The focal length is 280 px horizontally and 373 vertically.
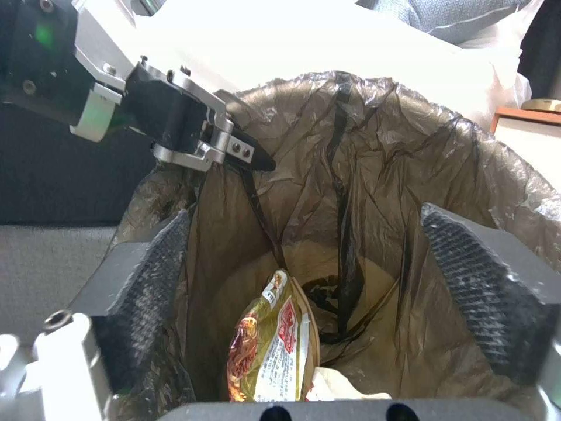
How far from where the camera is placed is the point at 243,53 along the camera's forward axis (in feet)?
1.413

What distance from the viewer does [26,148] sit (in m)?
0.381

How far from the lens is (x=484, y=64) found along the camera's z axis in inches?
26.17

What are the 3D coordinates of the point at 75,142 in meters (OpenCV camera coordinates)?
(-0.294, -0.073, 0.402)

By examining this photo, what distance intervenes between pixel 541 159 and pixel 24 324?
0.983 m

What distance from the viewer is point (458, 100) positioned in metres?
0.654

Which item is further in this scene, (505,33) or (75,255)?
(505,33)

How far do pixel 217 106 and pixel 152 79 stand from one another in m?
0.044

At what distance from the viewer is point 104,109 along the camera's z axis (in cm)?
16.6

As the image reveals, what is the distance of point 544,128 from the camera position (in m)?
0.600

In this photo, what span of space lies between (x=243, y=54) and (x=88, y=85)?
0.306 m

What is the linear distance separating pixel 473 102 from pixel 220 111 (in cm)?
69.3

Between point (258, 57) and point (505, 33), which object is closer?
point (258, 57)

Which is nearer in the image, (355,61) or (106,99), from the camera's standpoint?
(106,99)

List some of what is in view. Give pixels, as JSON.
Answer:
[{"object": "yellow-and-red snack wrapper", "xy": [269, 351]}]

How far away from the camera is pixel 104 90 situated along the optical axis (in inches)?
6.31

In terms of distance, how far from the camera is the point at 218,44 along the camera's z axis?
412 millimetres

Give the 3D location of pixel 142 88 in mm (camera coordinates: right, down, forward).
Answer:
(-87, -57, 177)
